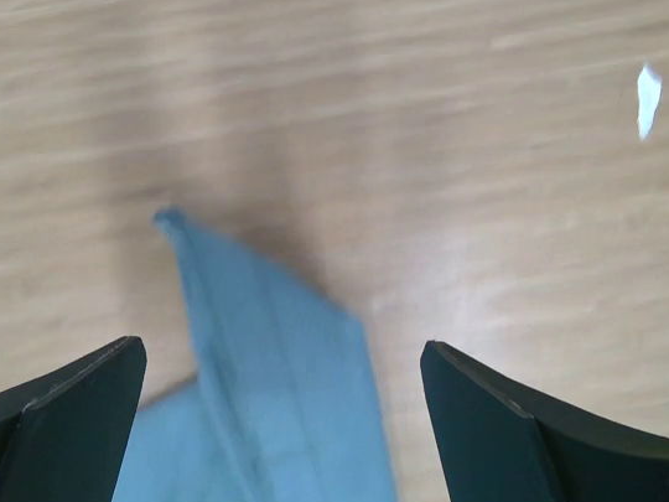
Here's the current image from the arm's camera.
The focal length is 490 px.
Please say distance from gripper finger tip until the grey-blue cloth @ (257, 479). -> 11.8 cm.
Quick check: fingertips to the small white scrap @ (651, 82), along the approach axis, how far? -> 12.4 cm.
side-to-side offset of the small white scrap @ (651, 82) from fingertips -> 16.1 cm to the right.
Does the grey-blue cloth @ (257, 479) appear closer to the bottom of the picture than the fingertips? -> Yes.
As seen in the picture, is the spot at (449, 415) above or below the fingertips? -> Below.
